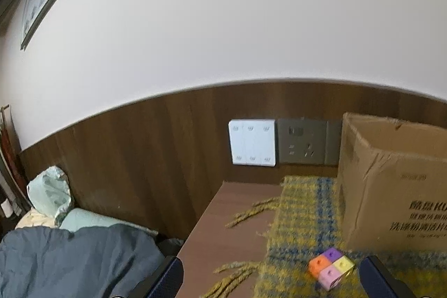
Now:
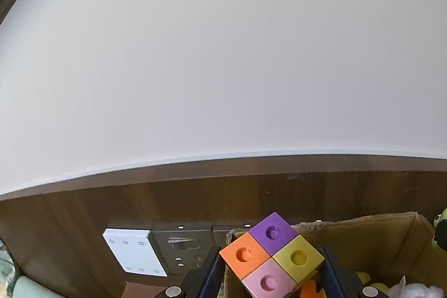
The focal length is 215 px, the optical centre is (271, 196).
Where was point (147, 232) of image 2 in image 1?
[273, 120]
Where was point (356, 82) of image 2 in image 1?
[414, 48]
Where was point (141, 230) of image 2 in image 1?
[267, 119]
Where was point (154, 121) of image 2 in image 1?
[290, 50]
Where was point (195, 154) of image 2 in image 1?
[316, 75]
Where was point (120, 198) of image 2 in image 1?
[256, 94]
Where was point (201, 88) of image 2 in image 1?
[325, 36]
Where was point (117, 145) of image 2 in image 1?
[255, 63]
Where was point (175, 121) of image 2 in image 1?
[305, 53]
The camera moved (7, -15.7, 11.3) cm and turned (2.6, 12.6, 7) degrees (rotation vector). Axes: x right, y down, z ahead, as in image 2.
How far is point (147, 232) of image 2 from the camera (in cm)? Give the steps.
In image 1: (273, 120)
Lens distortion: too large to triangulate
Depth by eye ≈ 24.8 cm
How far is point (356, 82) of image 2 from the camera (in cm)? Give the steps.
In image 1: (414, 48)
Lens distortion: too large to triangulate
Depth by eye ≈ 20.7 cm
